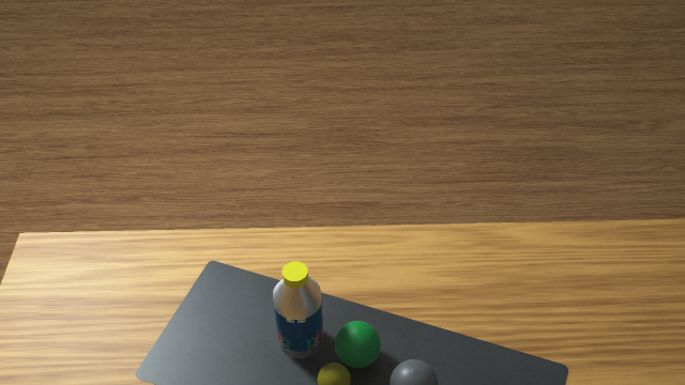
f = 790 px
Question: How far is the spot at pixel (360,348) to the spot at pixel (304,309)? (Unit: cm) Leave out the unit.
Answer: 8

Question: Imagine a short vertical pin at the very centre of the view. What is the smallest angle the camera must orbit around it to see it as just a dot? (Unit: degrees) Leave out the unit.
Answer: 45

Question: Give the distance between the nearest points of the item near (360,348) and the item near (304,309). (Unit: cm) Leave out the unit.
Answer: 2

